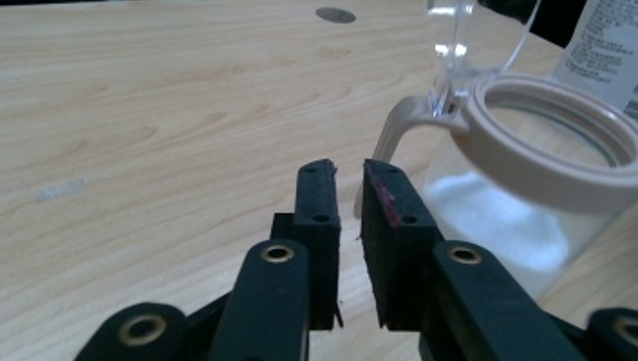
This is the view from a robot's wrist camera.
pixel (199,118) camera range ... 280mm
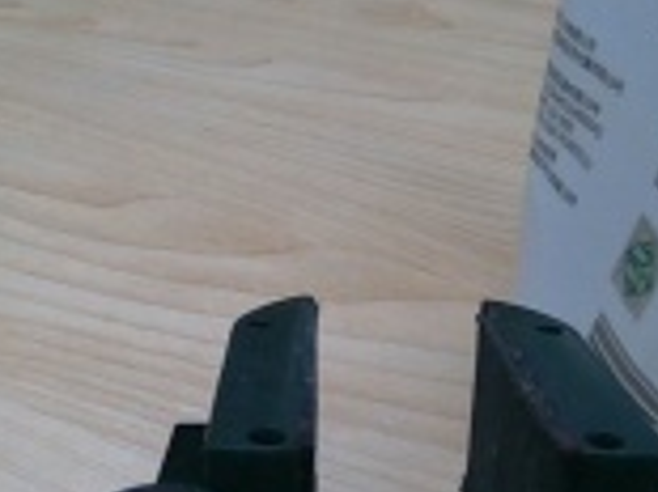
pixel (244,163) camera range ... 285mm
